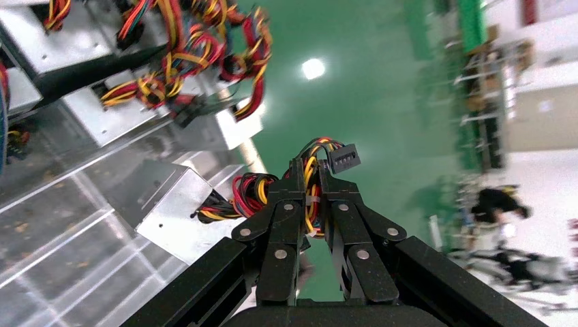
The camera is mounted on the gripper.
What's the camera depth reading for the point at (383, 276)?
1: 12.8 centimeters
2: 5.0 centimeters
3: 8.0 centimeters
3: 8.0 centimeters
Estimate how far from the lens the point at (365, 278) is.
1: 17.4 centimeters
2: 7.9 centimeters
2: 7.9 centimeters
Please tell me the depth of the point at (159, 77) as seen from the camera.
1: 32.8 centimeters
2: 19.2 centimeters
1: 32.8 centimeters
Which is more close to camera, the point at (483, 62) or the point at (275, 276)?
1: the point at (275, 276)
2: the point at (483, 62)
1: the point at (275, 276)
Which is further into the scene, the point at (477, 67) or the point at (136, 106)?
1: the point at (136, 106)
2: the point at (477, 67)
2: the point at (477, 67)
